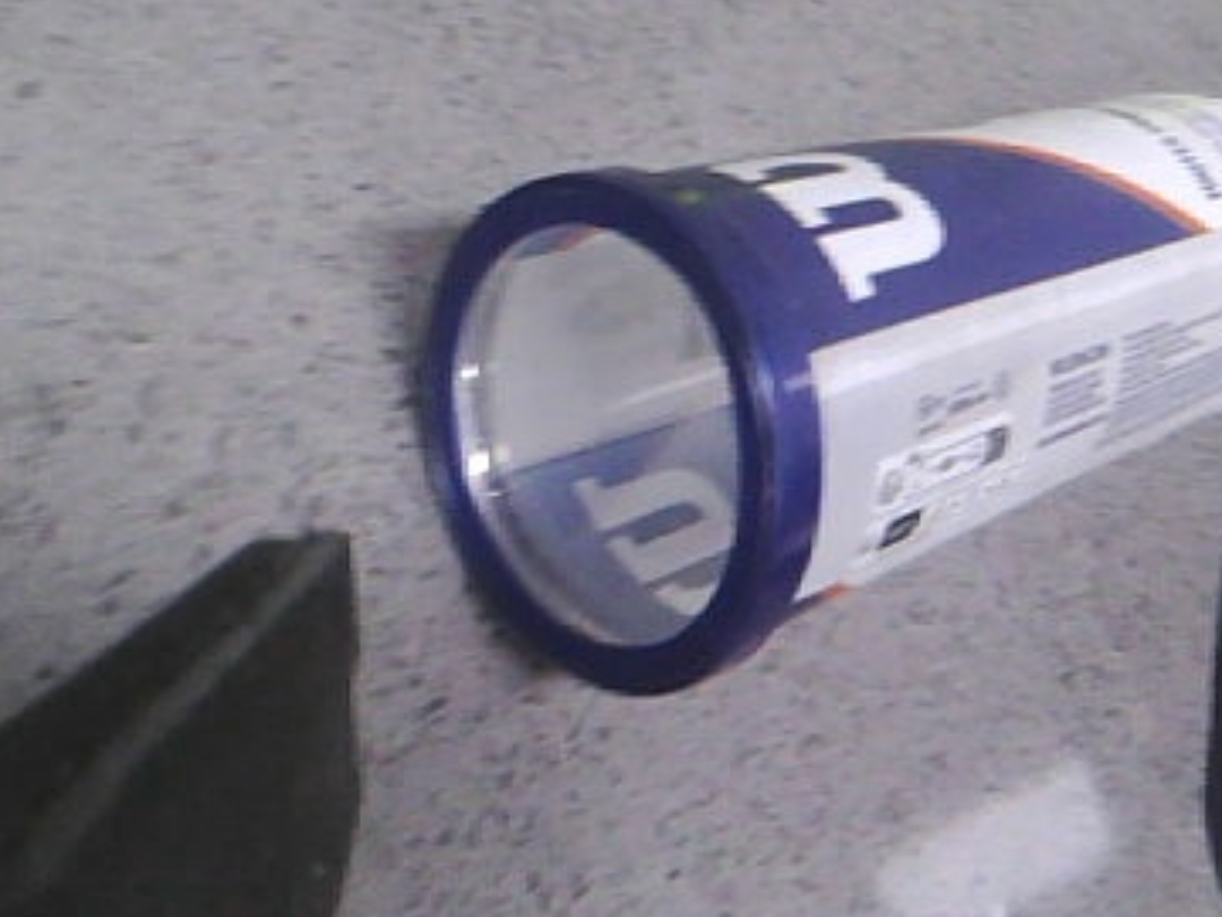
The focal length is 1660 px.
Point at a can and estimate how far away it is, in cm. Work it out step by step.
Location: (616, 426)
Endpoints: (789, 153), (979, 525)
Apparent size = sqrt((979 - 789)^2 + (525 - 153)^2) = 418 px
Physical size: about 6.9 cm
Depth = focal length * physical size / apparent size = 1660 * 6.9 / 418 = 27.4 cm
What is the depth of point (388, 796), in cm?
24.7
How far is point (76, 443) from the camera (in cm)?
23.7
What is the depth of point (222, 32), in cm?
28.2
